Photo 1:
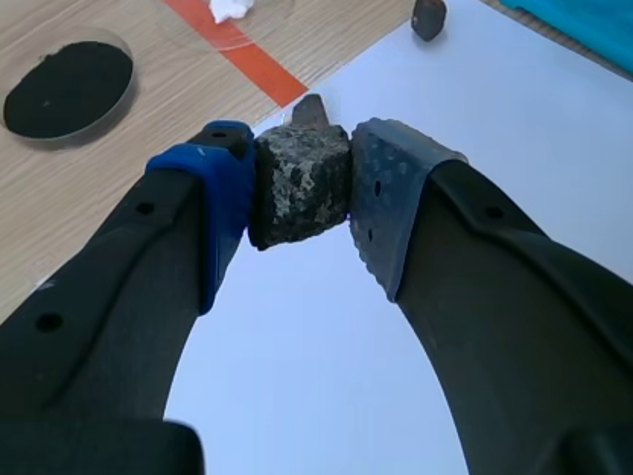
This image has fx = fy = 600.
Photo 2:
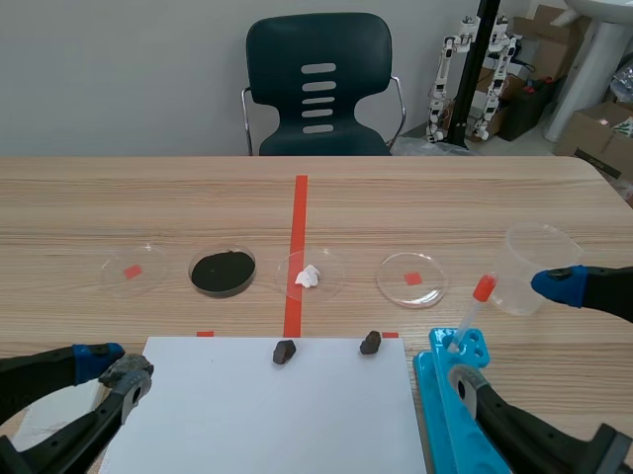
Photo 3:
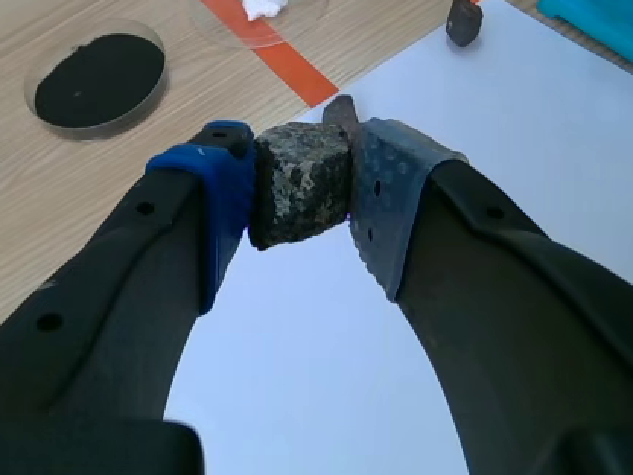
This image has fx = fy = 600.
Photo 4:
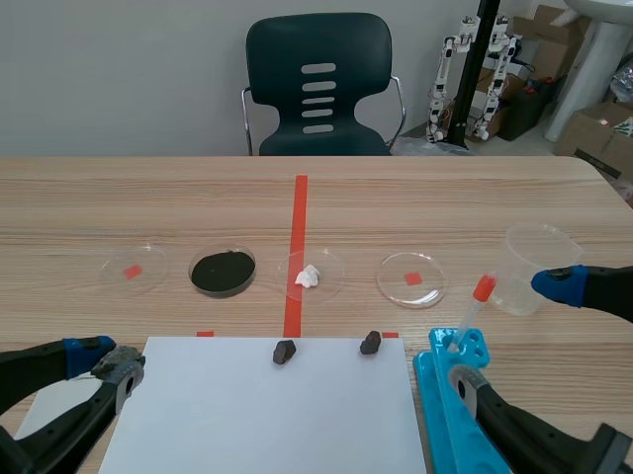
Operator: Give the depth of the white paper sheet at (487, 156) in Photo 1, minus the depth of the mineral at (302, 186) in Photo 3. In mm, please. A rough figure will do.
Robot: 162
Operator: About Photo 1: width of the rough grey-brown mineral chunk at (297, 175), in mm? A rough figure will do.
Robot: 23
